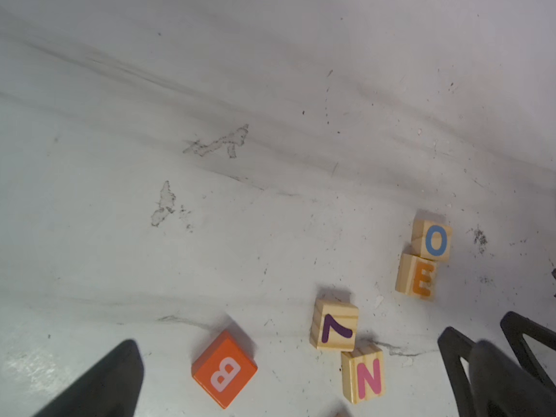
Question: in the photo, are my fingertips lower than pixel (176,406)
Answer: No.

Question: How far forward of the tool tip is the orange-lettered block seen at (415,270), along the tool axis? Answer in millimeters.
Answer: Around 141 mm forward.

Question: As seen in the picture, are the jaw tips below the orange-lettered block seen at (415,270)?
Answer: Yes.

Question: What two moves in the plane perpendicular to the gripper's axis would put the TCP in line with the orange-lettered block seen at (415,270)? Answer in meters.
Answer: It's 0.086 m right and 0.096 m down in the gripper's frame.

